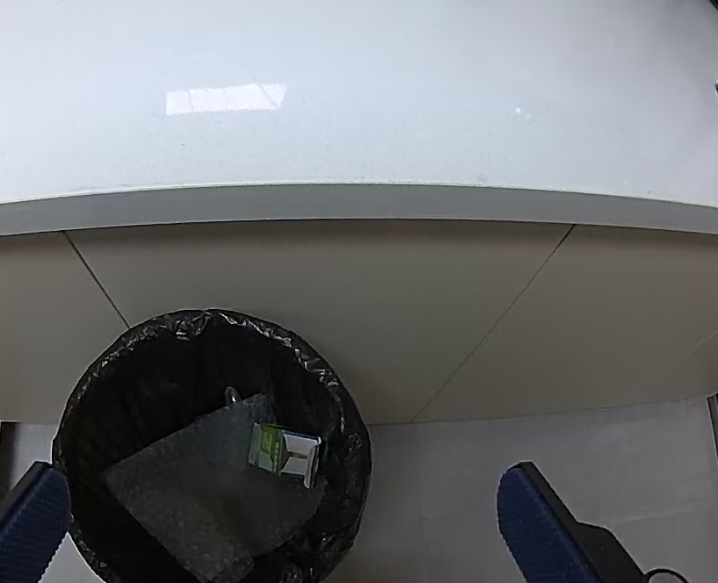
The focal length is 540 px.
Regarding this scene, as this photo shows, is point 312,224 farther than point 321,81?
Yes

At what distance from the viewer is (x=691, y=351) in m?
0.750

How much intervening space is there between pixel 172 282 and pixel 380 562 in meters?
0.776

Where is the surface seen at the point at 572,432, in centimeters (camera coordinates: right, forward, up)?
(48.5, 112.0, -30.5)

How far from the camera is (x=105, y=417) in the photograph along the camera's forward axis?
48.0cm

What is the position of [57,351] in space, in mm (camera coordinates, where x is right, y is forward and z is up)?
(-355, 567, -69)

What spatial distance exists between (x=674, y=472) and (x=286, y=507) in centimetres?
103.7

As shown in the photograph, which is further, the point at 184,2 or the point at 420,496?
the point at 420,496

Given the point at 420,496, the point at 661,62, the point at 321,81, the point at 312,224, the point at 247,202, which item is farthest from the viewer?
the point at 420,496

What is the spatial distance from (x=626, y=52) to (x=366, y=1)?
0.242 meters

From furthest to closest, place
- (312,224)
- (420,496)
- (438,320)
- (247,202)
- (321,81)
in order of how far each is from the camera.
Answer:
(420,496) → (438,320) → (312,224) → (321,81) → (247,202)

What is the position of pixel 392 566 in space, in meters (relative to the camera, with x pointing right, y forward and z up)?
(0.078, 0.963, -0.535)

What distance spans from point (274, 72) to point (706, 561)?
1389 millimetres

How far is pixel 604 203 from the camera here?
1.134ft

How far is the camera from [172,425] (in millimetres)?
577

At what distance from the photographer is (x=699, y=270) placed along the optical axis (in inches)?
19.02

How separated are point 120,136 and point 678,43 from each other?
536mm

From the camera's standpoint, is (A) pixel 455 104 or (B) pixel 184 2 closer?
(A) pixel 455 104

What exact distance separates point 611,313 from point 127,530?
1.857 ft

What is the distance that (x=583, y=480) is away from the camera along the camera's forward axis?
1.076m

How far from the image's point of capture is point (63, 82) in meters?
0.335

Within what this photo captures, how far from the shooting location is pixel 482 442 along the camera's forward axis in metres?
1.090

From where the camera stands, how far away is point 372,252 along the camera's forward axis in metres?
0.425
